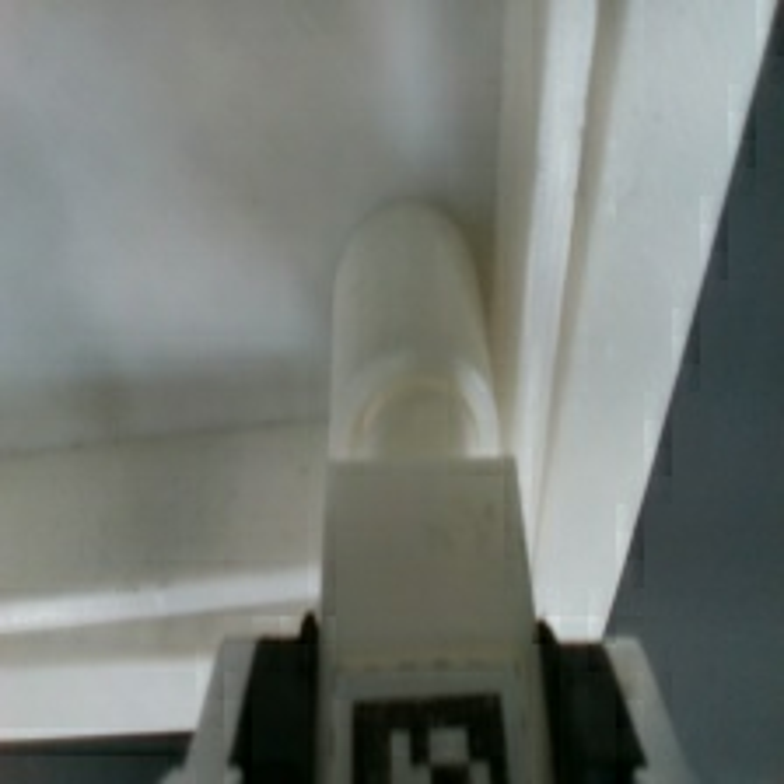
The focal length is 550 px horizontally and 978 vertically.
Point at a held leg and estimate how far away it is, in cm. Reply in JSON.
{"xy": [421, 386], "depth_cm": 10.3}
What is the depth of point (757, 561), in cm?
17.9
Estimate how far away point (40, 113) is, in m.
0.105
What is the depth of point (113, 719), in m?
0.143
